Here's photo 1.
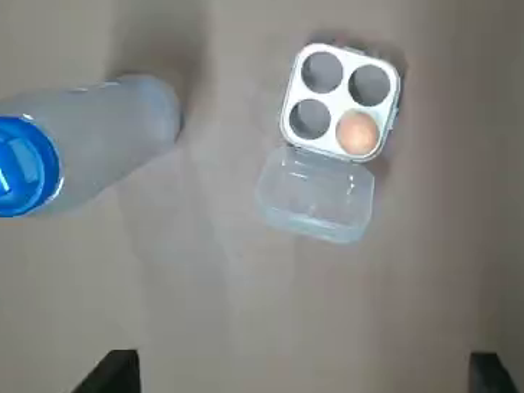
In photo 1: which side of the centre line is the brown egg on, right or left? right
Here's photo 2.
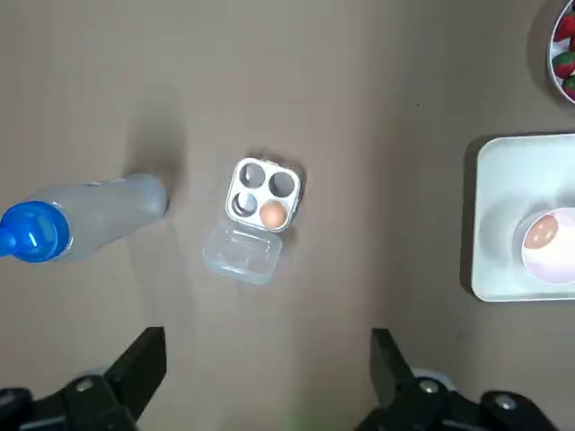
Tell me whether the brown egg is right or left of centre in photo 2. right
